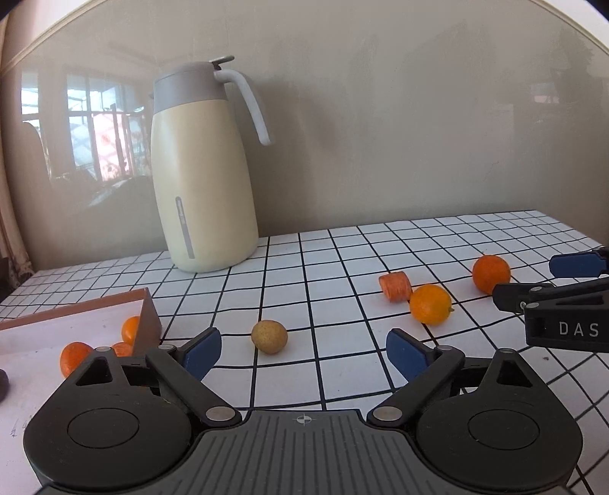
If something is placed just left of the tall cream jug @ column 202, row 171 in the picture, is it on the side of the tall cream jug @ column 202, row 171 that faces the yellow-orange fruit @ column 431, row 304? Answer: no
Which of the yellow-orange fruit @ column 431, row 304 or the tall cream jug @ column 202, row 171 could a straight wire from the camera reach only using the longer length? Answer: the tall cream jug
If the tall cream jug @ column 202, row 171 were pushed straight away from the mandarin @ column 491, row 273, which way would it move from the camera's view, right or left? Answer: left
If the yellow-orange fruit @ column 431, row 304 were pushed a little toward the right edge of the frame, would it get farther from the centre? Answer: yes
